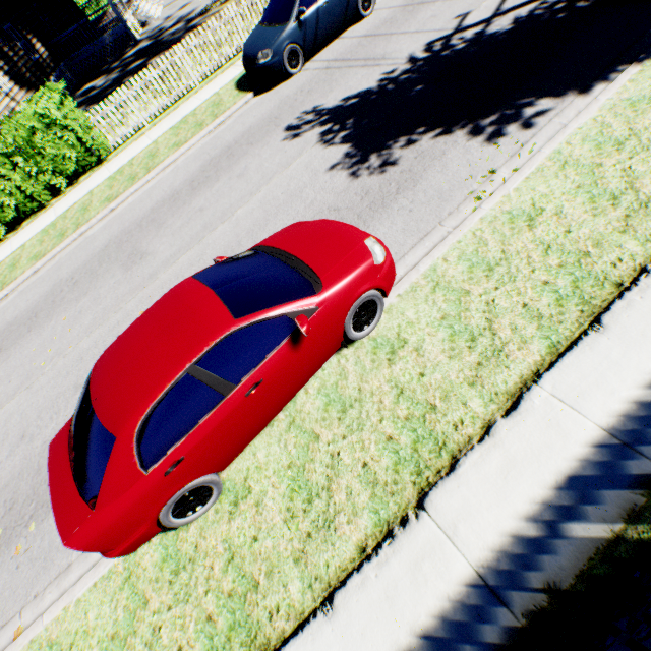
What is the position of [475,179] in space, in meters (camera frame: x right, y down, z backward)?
(2.46, -2.39, -5.34)

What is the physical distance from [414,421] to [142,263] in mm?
6993

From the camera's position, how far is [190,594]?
361 centimetres

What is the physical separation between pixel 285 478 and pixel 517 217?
4.66 metres

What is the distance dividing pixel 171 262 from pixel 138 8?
29396mm

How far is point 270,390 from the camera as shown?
3.65 meters

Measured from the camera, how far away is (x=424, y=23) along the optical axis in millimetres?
8641

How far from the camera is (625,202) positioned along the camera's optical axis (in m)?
4.12

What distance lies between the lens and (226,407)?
342 cm

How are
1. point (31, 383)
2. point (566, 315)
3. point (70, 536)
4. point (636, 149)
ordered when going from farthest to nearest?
point (31, 383) > point (636, 149) > point (566, 315) > point (70, 536)

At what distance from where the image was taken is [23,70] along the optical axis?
17.6 meters

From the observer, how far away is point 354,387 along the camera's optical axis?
415 cm

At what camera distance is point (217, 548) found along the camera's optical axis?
375 centimetres

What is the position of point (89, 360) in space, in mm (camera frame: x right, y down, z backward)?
(-4697, 697, -6465)

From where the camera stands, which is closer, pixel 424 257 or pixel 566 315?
pixel 566 315

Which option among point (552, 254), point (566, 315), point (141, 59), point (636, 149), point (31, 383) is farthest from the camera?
point (141, 59)

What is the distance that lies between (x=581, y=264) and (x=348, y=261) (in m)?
2.81

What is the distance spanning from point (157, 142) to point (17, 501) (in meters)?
10.5

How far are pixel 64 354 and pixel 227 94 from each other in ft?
31.0

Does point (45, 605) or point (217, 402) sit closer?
point (217, 402)

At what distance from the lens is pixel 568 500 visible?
2.92m

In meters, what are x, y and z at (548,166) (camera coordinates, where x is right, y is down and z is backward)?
(3.30, -2.35, -4.81)

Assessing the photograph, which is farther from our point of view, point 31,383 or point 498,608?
point 31,383
